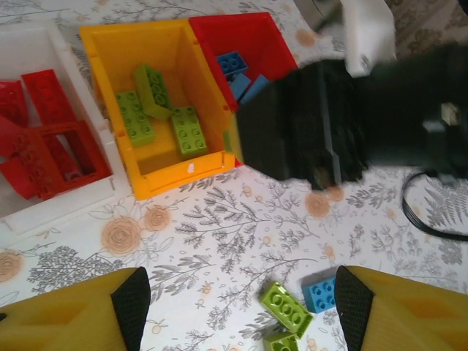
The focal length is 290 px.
(1) Does the yellow bin at (102, 95) need to be pushed right or left to be horizontally centred in the photo? Format: JSON
Solution: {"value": "right"}
(2) So in this frame, is the gripper off to the right or the left of the red bricks at (44, 146)? Format: JSON
Solution: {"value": "right"}
(3) Which side of the white bin at (58, 212) are the jaws on in the picture, left or right? Format: JSON
Solution: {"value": "right"}
(4) Going by the photo, to move the red bin at (256, 36) to where the red bricks at (44, 146) is, would you go right or left? Format: JSON
Solution: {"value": "left"}
(5) Moving the yellow bin at (102, 95) toward the blue bricks at (232, 64): is that a move to the left or to the right in this view? Format: JSON
Solution: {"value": "right"}
(6) i need to know: does the blue bricks at (232, 64) go farther from the camera or closer to the camera when it's moved to the yellow bin at (102, 95)? Format: JSON
Solution: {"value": "closer"}
(7) If a person carried the red bin at (256, 36) to the yellow bin at (102, 95), would they be moving it farther from the camera or closer to the camera? Format: JSON
Solution: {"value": "closer"}
(8) Would 0.1 m of travel straight ahead put the fingertips further forward than the red bricks at (44, 146)? Format: JSON
Solution: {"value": false}
